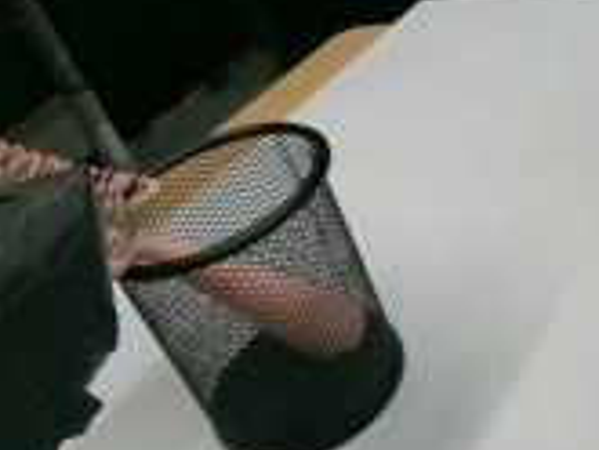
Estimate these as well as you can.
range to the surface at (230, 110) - 2.46 metres.
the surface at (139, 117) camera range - 2.49 metres.
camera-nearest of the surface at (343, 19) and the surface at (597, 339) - The surface at (597, 339).
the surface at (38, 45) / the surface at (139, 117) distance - 0.69 metres.
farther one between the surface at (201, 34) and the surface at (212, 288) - The surface at (201, 34).
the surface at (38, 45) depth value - 1.82 metres.
